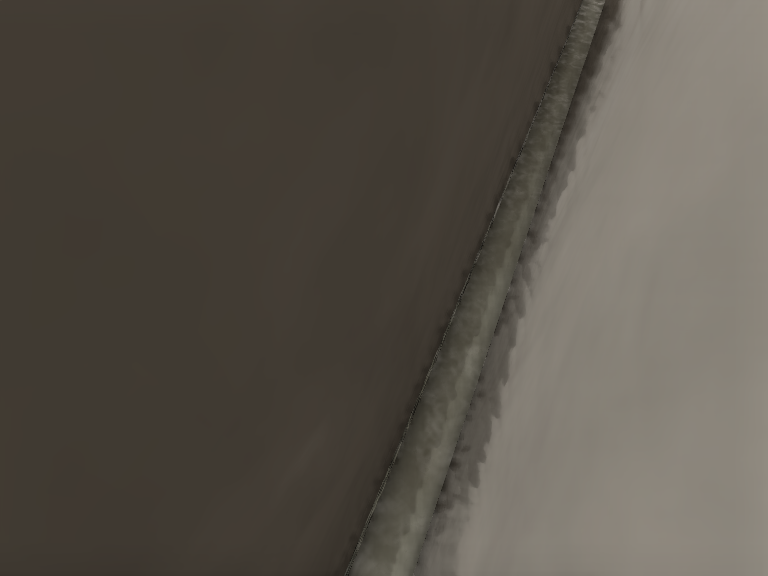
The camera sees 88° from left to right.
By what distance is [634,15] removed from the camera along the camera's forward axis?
1.663 ft

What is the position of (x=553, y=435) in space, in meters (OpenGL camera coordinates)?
(0.081, -0.071, -0.191)

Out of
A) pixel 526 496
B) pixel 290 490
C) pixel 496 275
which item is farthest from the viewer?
pixel 496 275

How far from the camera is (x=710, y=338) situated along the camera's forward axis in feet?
0.317

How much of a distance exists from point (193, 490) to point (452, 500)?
19.14 inches

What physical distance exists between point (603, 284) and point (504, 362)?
320 millimetres

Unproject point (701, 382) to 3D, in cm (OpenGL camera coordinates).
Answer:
(7.4, -2.2, -9.4)

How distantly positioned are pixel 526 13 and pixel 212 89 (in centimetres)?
36.1

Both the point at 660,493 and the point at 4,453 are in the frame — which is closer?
the point at 4,453

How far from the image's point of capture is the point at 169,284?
6.4cm

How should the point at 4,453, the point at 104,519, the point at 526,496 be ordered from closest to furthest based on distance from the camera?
the point at 4,453 < the point at 104,519 < the point at 526,496

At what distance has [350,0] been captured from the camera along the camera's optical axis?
0.275ft

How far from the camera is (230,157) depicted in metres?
0.067

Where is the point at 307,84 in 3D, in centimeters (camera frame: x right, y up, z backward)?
(-1.5, 4.1, -8.0)

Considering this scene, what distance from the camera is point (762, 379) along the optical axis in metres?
0.076

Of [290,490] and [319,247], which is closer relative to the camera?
[319,247]

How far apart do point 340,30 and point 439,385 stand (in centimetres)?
84.1

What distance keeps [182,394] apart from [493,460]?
303 millimetres

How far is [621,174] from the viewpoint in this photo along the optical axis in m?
0.253

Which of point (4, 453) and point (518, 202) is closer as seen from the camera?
point (4, 453)

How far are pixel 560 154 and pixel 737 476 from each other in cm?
101.8

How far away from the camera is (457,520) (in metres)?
0.399

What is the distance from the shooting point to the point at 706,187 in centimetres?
12.8
